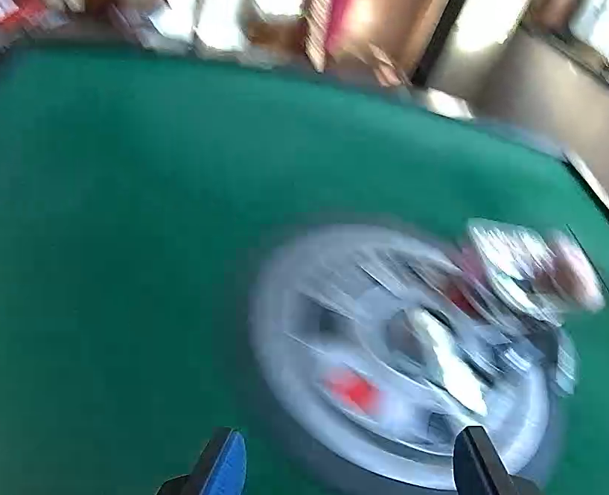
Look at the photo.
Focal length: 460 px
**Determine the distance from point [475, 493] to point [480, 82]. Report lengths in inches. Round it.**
81 inches

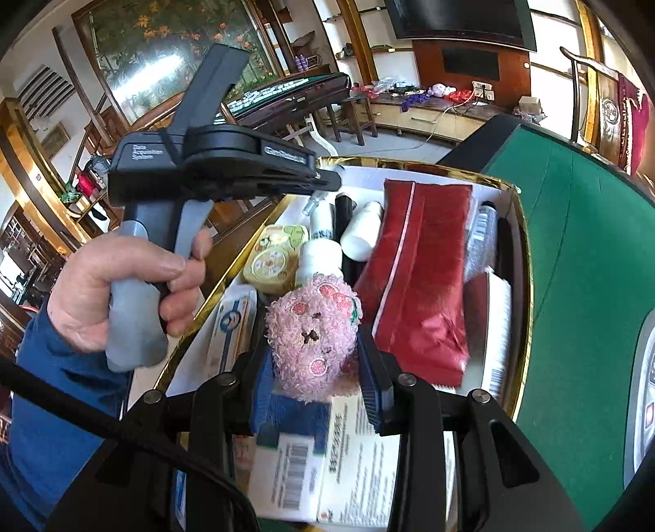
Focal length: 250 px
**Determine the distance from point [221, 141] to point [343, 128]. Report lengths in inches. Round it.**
96 inches

